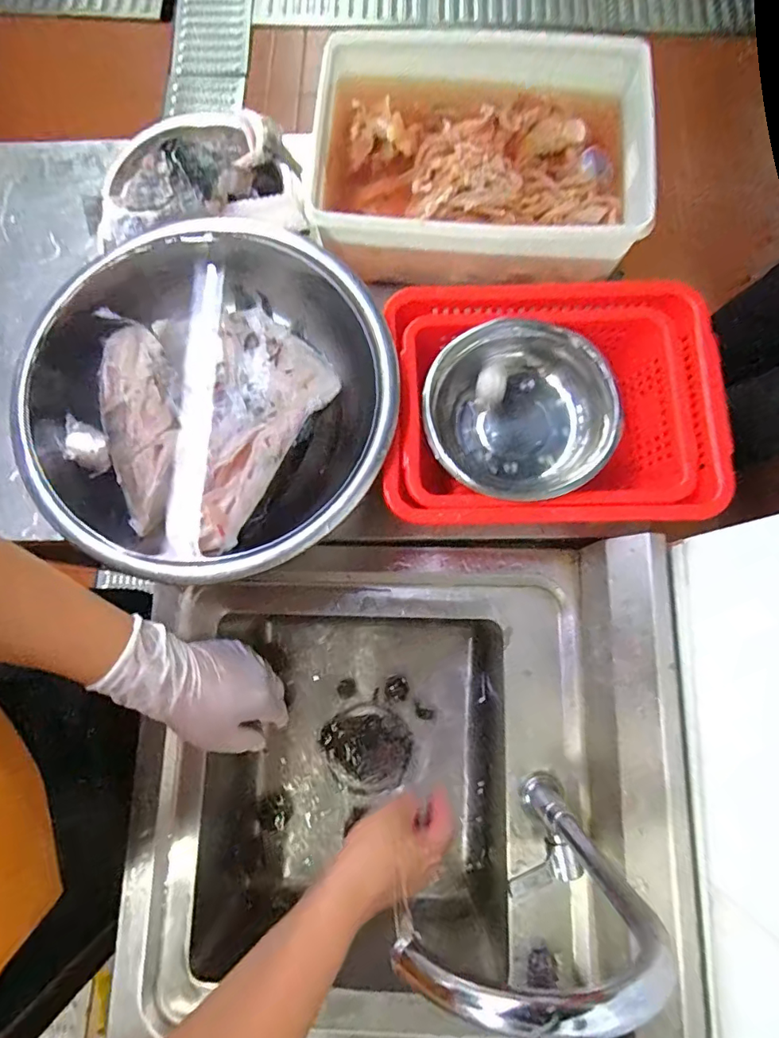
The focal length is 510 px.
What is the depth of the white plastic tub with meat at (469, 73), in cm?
56.1
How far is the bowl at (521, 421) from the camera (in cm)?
49.8
